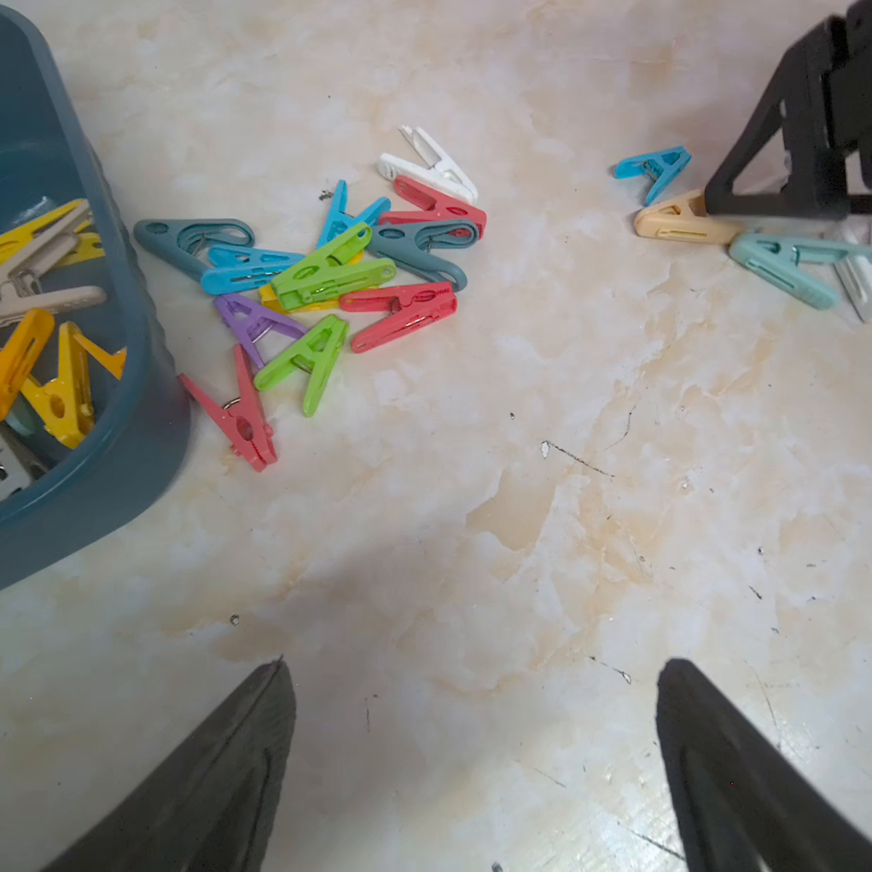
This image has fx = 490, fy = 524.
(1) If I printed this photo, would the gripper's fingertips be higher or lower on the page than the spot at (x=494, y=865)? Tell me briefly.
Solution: The gripper's fingertips are higher in the photo.
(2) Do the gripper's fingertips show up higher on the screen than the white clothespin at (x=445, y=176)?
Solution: No.
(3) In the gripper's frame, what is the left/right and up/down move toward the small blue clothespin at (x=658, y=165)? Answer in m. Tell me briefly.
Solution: You'd move 0.114 m to the right and 0.085 m up.
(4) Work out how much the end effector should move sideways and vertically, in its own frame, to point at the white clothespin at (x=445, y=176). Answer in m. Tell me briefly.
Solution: You'd move 0.011 m to the left and 0.080 m up.
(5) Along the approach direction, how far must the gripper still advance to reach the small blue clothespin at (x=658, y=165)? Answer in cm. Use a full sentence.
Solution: In the gripper's forward direction, the gap from the tips to the small blue clothespin at (x=658, y=165) measures 25.7 cm.
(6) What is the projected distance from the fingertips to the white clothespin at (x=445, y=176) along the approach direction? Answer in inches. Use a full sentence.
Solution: Moving straight along its axis, the tool tip reaches the level of the white clothespin at (x=445, y=176) after 9.1 in.
